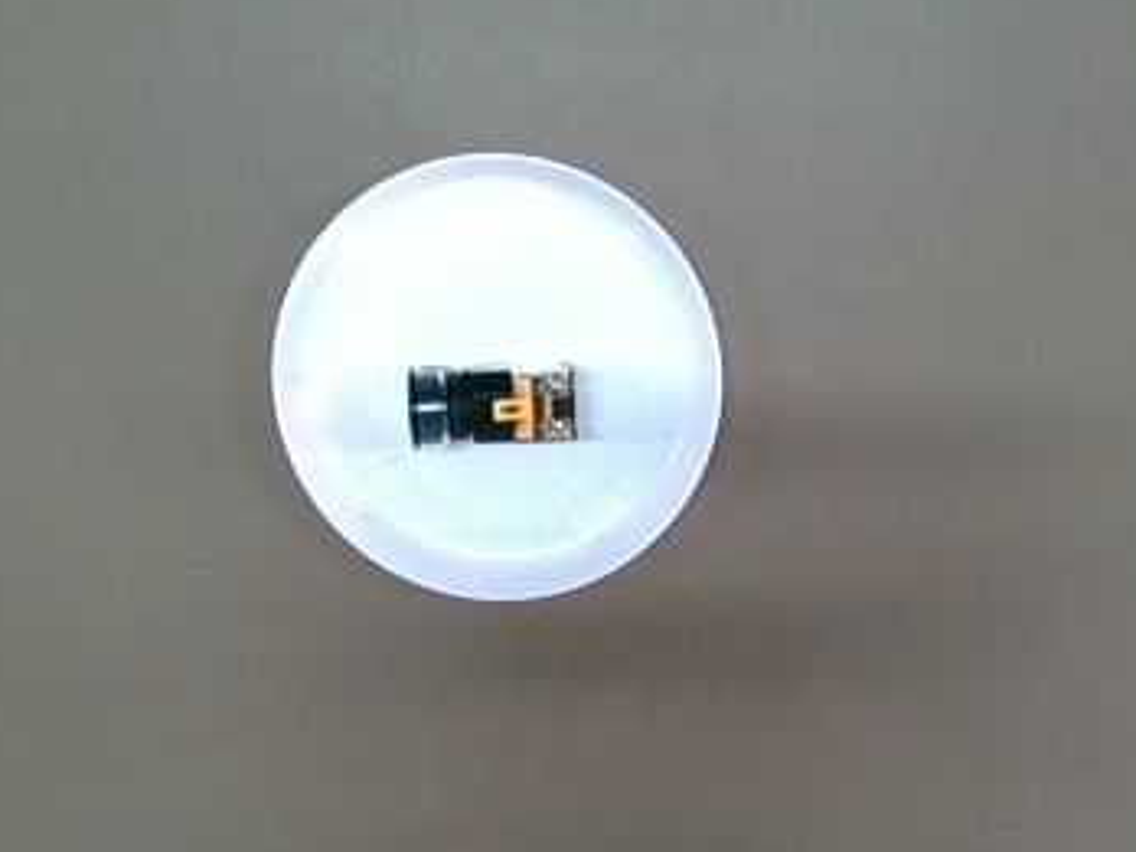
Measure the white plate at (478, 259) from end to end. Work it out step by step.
Real size: about 18.5 cm
Edge pixels: (497, 155), (497, 599)
Size in pixels = 599 - 155 = 444 px
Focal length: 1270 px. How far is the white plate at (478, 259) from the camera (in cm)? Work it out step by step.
Distance from the camera = focal length * real size / size in pixels = 1270 * 18.5 / 444 = 52.9 cm
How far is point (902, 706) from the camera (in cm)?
56.7
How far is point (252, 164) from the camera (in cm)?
52.1
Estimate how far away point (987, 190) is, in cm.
51.5
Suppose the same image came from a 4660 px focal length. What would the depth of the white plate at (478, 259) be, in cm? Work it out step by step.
Distance from the camera = focal length * real size / size in pixels = 4660 * 18.5 / 444 = 194.2 cm
